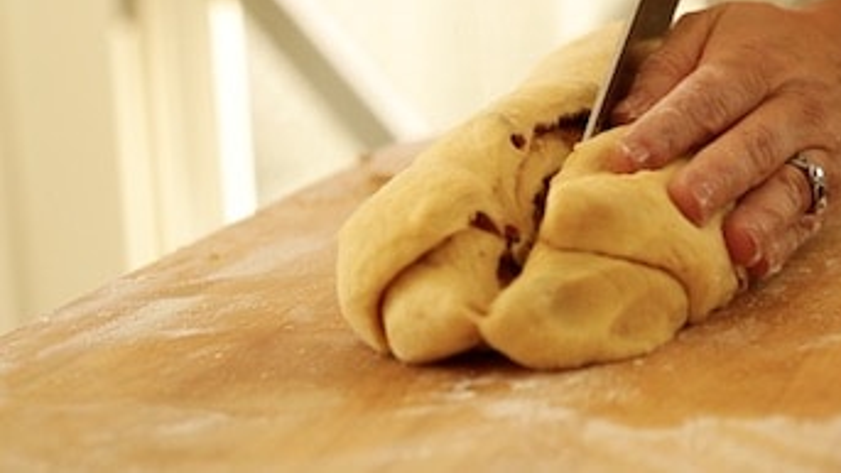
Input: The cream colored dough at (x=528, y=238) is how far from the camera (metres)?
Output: 1.39
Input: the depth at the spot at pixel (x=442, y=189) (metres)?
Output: 1.36
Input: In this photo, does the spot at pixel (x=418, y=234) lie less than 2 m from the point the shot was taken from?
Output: Yes.
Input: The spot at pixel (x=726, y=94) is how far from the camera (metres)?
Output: 1.43
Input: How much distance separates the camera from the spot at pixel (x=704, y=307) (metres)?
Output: 1.35
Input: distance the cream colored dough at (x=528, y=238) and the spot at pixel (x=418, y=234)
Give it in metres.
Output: 0.07
